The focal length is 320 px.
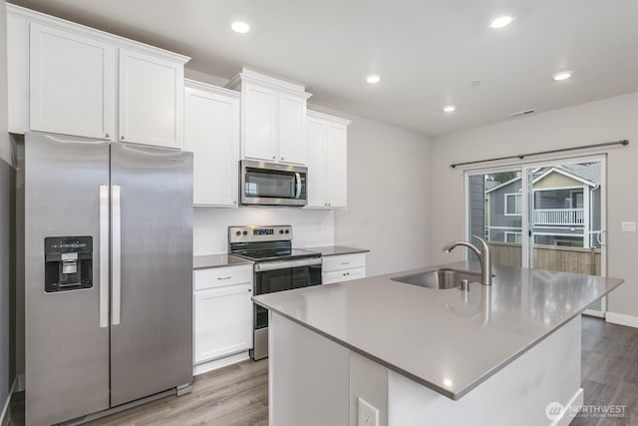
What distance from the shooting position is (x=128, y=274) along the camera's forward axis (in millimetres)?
2096

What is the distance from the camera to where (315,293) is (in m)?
1.73

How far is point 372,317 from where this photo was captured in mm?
1342

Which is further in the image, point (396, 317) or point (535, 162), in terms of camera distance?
point (535, 162)

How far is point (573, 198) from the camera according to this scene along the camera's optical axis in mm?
4199

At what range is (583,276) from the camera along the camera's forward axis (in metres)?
2.13

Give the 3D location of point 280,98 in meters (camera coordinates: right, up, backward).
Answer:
(-0.38, 1.15, -3.23)

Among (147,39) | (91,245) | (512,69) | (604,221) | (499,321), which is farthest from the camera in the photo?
(604,221)

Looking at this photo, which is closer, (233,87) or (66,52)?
(66,52)

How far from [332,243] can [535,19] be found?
2.94 m

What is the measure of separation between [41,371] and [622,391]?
3851 mm

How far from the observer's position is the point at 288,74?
10.3 feet

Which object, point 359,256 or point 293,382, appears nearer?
point 293,382

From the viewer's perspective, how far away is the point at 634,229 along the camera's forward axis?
3699 millimetres

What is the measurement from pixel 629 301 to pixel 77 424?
5364 mm

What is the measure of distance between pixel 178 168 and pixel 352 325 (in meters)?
1.73

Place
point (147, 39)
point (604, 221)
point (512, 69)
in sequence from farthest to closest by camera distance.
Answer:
point (604, 221) > point (512, 69) > point (147, 39)

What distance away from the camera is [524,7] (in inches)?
83.8

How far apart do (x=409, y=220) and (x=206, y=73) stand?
3.62 metres

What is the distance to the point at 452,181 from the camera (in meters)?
5.40

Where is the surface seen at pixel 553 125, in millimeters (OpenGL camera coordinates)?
(3100, 1158, -4266)

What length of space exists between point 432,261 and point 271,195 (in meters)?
3.59

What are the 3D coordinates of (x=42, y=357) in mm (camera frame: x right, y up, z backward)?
(-1585, -828, -1851)
